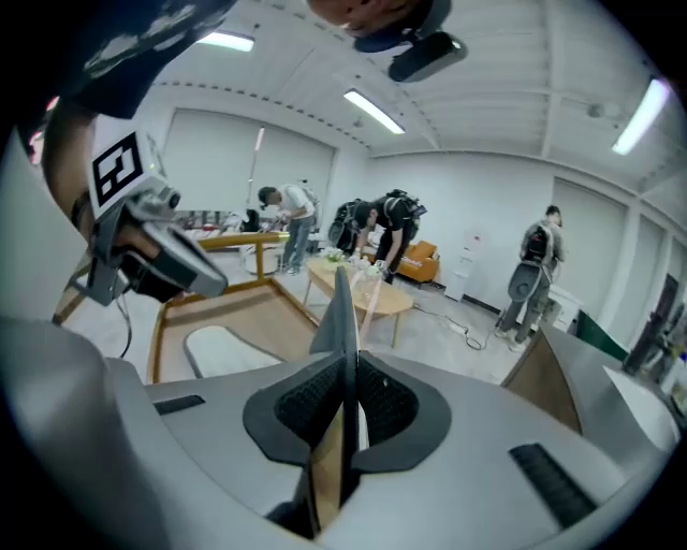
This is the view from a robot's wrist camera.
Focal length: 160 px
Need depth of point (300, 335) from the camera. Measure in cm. 27.7 cm.
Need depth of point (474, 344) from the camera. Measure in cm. 133.7 cm.
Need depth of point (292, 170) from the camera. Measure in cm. 296.9 cm.
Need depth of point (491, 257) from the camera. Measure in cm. 215.2 cm.
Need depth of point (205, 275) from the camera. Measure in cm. 12.7 cm.
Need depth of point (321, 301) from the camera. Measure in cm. 170.4 cm.
